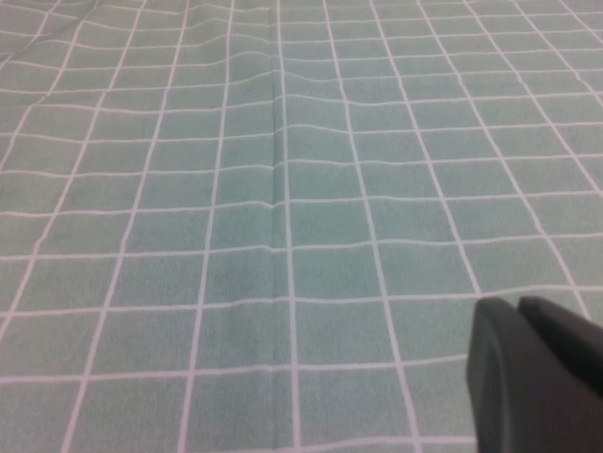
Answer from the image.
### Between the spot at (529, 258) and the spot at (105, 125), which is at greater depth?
The spot at (105, 125).

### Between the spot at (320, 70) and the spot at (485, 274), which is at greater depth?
The spot at (320, 70).

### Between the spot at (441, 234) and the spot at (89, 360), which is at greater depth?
The spot at (441, 234).

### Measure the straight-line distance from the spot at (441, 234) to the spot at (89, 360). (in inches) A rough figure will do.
Around 8 in.

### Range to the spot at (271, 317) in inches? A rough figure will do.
Around 11 in.

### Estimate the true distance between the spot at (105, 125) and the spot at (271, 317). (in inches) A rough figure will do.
Around 9 in.

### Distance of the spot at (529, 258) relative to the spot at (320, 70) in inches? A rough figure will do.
Around 10 in.

